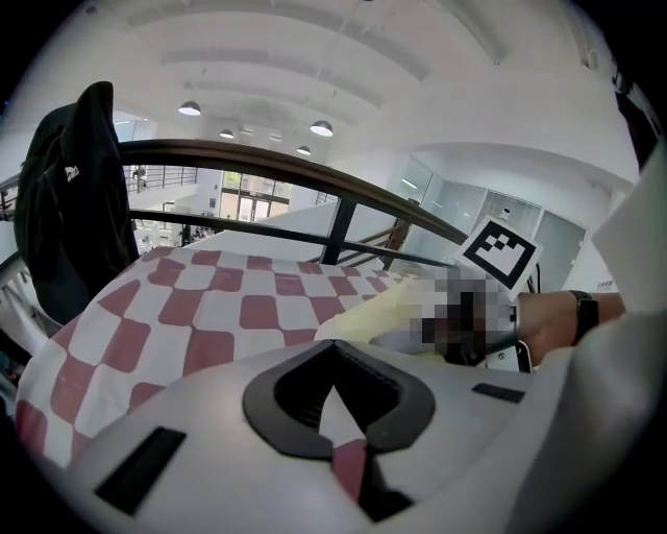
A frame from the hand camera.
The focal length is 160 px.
Query: How far does the bread at pixel (380,312) lie from the point of view of this shot? Tell me briefly.
Result: Close to 0.18 meters.
Query: Looking at this photo, would you say the point at (439,204) is nearer to the camera than the point at (401,237)?
Result: no
Query: Guess how far the point at (272,168) is from the lens. Tell me briefly.
Result: 0.37 meters from the camera.
Query: Farther one, the point at (208,219) or the point at (464,178)? Tell me briefly.
Result: The point at (464,178), by depth.
Query: Less than 2 meters between the lens and the point at (472,203)?
Result: no
Query: What's the depth of the point at (434,190) in this frame? Tell me briefly.
Result: 3.36 meters from the camera.
Query: Can you measure the point at (208,219) to the bread at pixel (380,312)? Tell me briefly.
Result: Looks like 0.53 meters.
